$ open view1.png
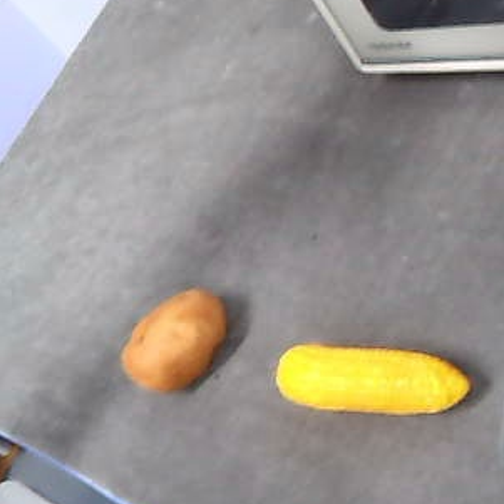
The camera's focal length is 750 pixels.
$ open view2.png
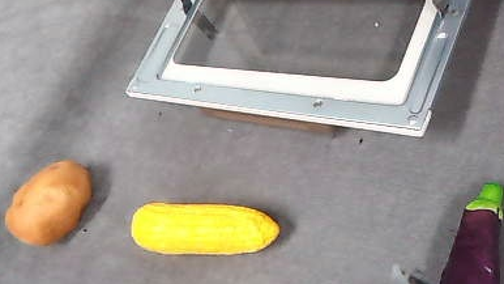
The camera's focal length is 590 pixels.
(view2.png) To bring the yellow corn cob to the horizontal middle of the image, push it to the right.
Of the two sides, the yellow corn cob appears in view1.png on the right.
